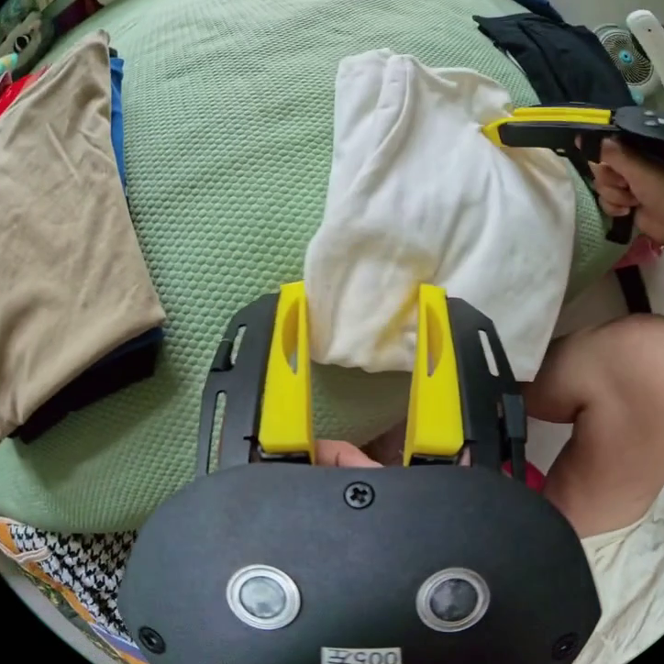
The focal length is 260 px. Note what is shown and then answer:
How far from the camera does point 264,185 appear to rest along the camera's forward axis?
0.188 metres

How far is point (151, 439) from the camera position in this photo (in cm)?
18.7

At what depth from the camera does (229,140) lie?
184 millimetres

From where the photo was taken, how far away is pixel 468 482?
0.049 metres

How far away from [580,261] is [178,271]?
418 millimetres

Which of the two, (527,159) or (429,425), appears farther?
(527,159)

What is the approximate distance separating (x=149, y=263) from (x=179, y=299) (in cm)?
4.4

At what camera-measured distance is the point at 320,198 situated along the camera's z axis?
0.188 m

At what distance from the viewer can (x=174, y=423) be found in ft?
0.624

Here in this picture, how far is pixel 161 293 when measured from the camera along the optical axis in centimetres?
18.7

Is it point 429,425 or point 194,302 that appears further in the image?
point 194,302

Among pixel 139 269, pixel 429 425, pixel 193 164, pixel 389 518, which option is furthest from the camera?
pixel 193 164

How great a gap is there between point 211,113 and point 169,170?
7.3 centimetres

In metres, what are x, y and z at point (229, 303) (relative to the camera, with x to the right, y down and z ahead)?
(-0.079, -0.021, 0.191)

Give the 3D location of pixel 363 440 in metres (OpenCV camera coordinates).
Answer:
(0.025, 0.092, 0.209)

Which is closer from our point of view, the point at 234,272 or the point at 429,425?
the point at 429,425

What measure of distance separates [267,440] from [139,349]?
0.541 feet

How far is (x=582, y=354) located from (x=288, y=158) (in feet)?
1.245

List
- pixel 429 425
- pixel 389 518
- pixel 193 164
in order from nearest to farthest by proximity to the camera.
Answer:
pixel 389 518
pixel 429 425
pixel 193 164

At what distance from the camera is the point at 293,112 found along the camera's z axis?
0.614 ft

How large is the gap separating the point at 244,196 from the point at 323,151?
7.8 centimetres

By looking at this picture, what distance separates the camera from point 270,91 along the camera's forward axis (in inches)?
7.29

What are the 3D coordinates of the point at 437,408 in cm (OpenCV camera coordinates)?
(3.1, 2.4, 7.2)
